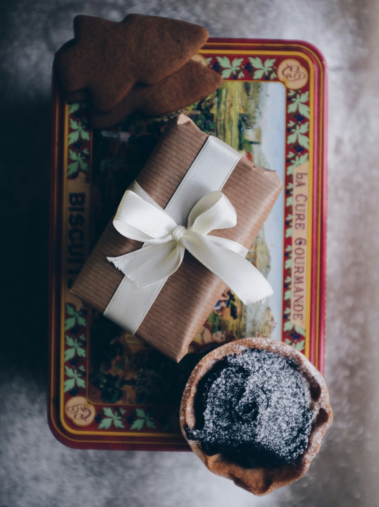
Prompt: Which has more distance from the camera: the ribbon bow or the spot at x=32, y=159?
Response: the spot at x=32, y=159

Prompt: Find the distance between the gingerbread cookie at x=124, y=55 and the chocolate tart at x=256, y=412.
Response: approx. 20.4 centimetres

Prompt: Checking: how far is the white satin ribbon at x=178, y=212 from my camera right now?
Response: approx. 29.6 centimetres

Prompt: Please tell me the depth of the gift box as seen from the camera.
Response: approx. 30.0 centimetres

